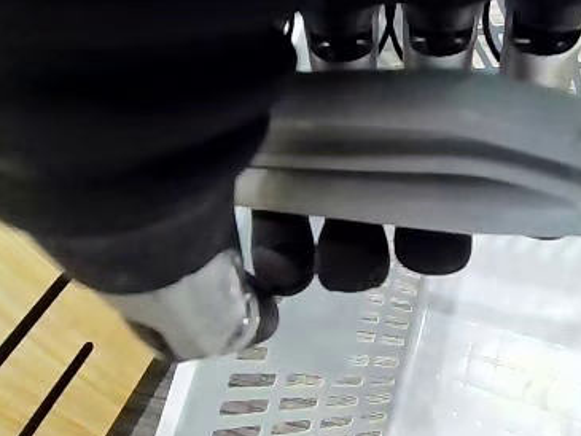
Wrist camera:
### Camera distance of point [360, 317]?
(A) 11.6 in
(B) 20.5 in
(A)

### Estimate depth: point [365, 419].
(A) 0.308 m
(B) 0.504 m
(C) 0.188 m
(A)

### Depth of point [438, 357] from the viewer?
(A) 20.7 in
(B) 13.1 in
(B)

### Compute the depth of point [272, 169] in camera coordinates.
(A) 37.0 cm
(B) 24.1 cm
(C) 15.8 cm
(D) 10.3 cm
(D)

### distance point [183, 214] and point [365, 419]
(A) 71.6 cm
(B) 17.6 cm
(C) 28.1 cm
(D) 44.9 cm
(C)

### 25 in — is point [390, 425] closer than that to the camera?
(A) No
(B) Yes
(B)

